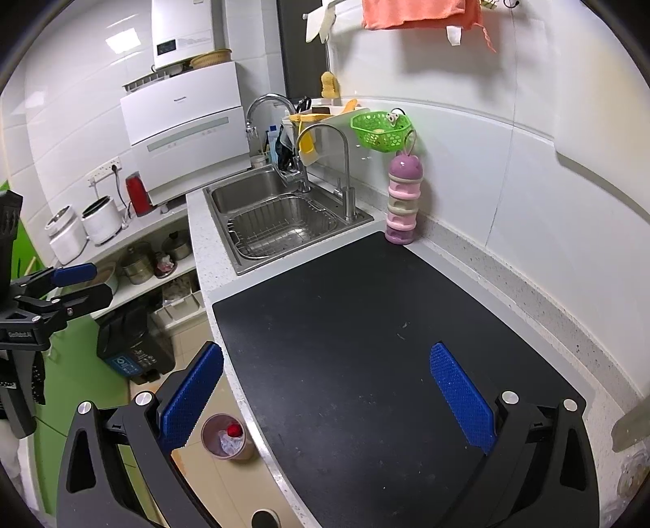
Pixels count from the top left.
The spot at (269, 250) is how far from the camera?
Answer:
~86 centimeters.
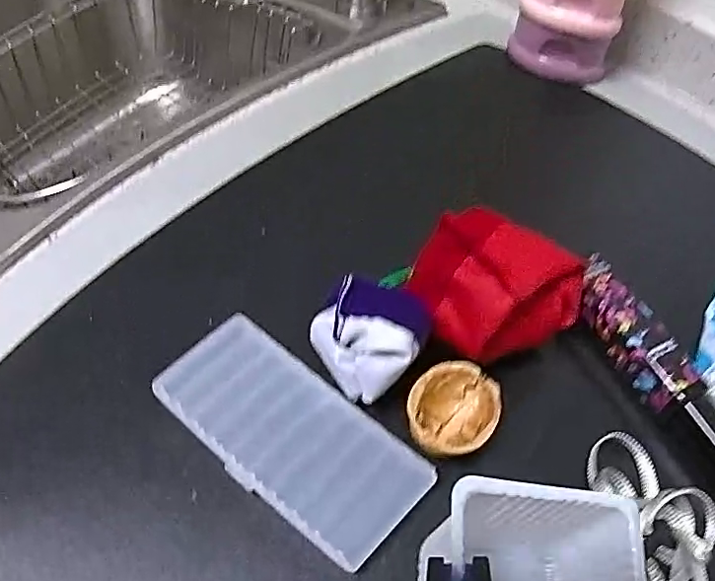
The spot at (228, 566) is how far from the camera?
Answer:
~19 centimeters.
